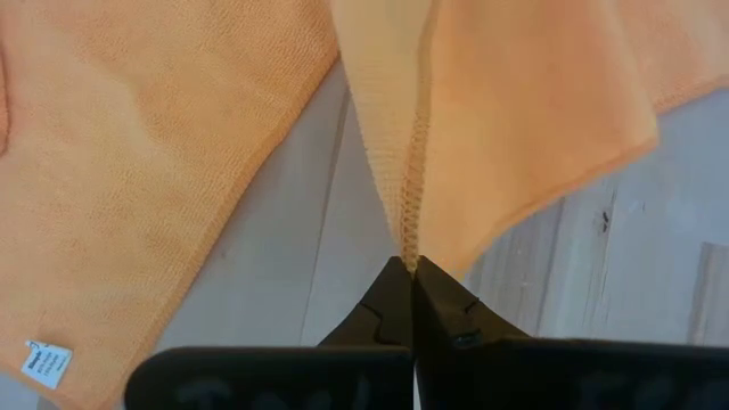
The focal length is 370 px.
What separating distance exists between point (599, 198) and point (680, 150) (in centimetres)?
4.9

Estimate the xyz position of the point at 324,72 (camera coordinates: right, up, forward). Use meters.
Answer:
(-0.021, 0.070, 0.191)

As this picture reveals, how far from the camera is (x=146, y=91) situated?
0.194 metres

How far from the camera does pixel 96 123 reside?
0.195 meters

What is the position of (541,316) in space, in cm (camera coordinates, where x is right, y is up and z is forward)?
(9.3, -5.7, 19.3)

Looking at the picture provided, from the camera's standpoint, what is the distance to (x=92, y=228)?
0.196 meters

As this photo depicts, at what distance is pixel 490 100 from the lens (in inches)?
6.88

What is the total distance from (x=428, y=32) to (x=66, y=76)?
0.625ft

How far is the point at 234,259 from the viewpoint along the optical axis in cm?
19.6

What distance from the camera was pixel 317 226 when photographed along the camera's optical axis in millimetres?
195

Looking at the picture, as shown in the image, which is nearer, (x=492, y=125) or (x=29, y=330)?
(x=492, y=125)

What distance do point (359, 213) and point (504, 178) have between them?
73mm

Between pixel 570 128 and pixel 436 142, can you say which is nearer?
pixel 436 142

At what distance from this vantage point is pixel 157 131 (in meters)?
0.194

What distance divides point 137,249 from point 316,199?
0.099 m

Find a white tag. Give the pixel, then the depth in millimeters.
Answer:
(42,363), 198 millimeters

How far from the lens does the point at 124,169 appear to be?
195 millimetres

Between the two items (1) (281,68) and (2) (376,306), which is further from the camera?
(1) (281,68)
